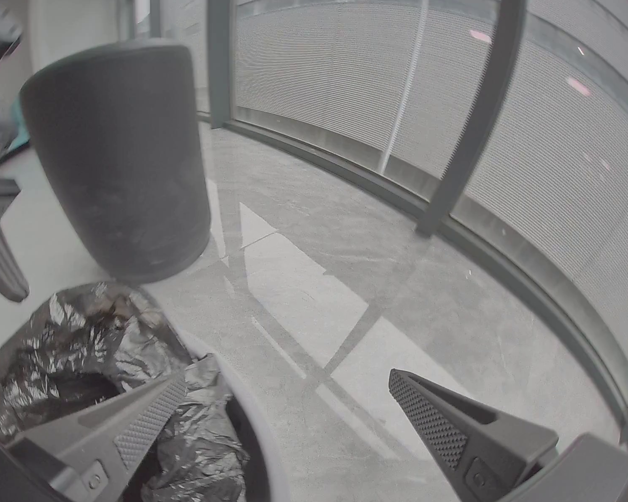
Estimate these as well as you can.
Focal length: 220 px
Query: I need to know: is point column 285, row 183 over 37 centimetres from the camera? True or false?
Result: true
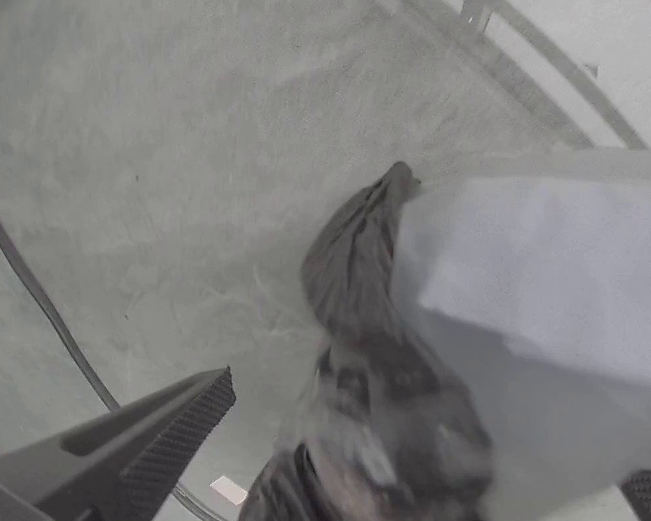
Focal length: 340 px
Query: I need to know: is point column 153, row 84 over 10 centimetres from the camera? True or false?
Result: true
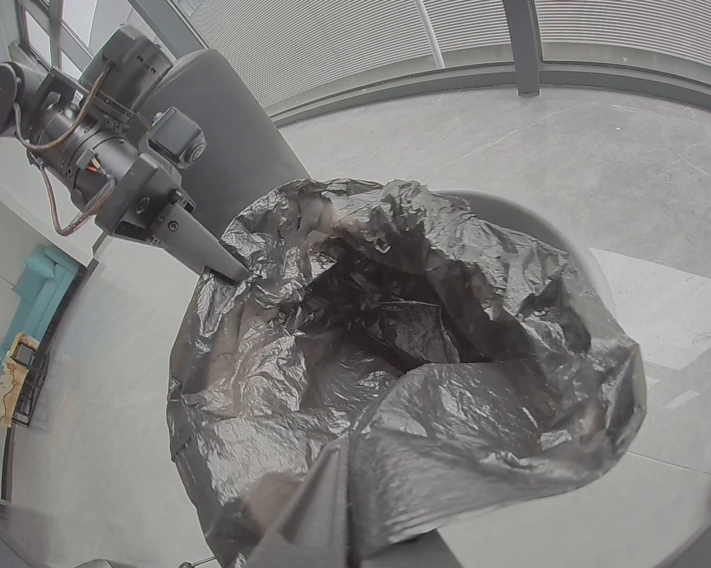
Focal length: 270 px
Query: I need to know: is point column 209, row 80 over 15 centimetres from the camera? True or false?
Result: true
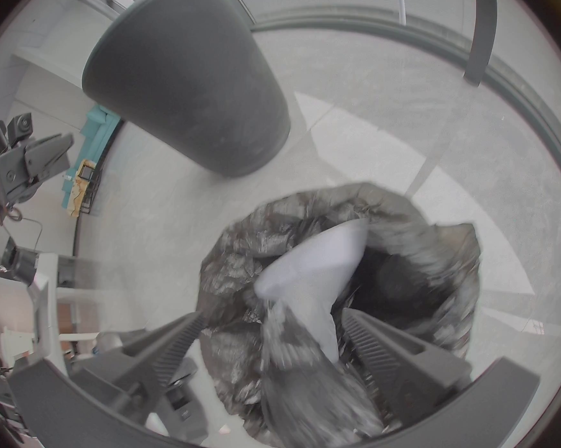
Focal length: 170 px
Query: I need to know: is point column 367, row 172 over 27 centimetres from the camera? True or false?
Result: true
